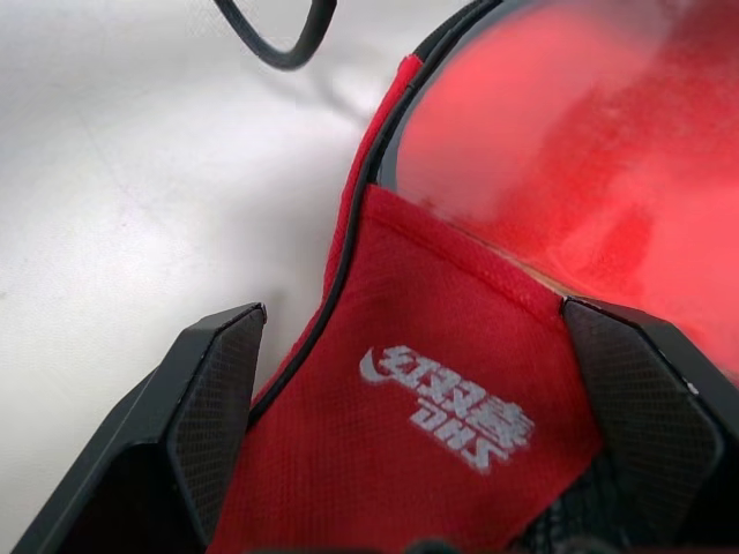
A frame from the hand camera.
Of the spot at pixel 321,122 and the spot at pixel 379,501, is the latter farther from the camera?
no
I want to know how far the spot at pixel 537,381 is from the camera.
~4 inches
From the camera, how far is the spot at pixel 590,425?
~3 inches
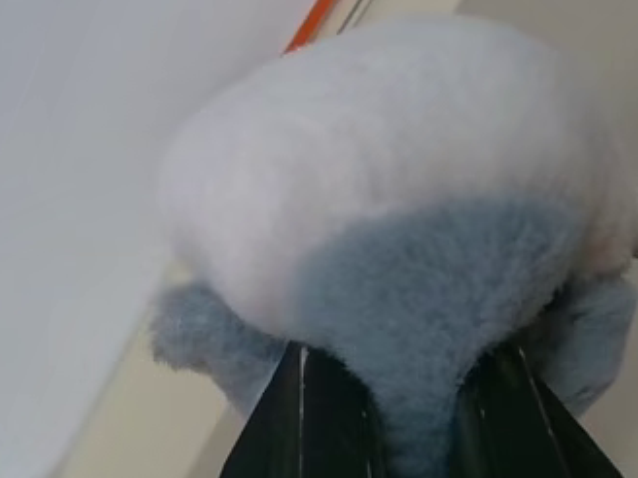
I want to know how far the spot at pixel 374,430 is from the camera.
~3 inches
From the camera, how far is the spot at pixel 310,160?
~3 inches
